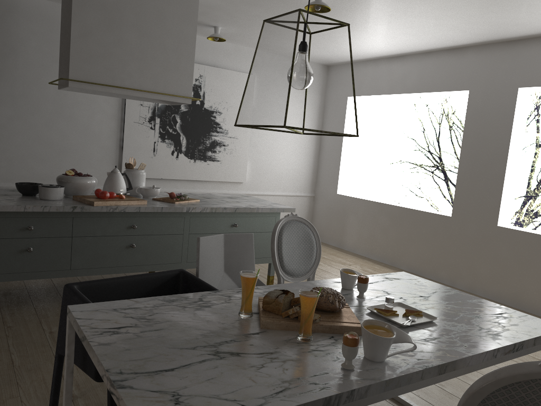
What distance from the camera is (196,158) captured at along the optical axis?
214 inches

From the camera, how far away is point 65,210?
2933 mm

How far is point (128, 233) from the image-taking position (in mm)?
3271

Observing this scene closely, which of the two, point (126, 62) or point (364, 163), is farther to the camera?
point (364, 163)

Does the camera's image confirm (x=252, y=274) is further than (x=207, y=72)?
No

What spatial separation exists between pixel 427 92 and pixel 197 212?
9.68 feet

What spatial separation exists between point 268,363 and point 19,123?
160 inches

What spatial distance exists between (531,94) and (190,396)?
4572mm

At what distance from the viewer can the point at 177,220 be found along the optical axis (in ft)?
11.4

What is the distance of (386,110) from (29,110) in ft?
13.5

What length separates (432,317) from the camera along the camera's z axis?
6.18 feet

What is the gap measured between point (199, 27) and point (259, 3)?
121 centimetres

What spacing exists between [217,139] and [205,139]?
15 centimetres

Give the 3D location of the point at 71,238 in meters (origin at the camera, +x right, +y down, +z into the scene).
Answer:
(-1.30, 0.23, 3.07)

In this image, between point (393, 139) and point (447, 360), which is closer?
point (447, 360)

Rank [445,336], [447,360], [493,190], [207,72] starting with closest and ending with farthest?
[447,360]
[445,336]
[493,190]
[207,72]

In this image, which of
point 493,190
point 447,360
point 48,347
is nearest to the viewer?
point 447,360

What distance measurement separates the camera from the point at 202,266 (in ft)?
7.53

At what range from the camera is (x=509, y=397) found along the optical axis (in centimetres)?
102

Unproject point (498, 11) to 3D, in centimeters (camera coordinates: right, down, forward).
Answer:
(171, -143, 350)

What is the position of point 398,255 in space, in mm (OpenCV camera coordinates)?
(1447, 590, 5314)

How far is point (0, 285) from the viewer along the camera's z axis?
3.49 meters

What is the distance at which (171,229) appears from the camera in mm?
3445
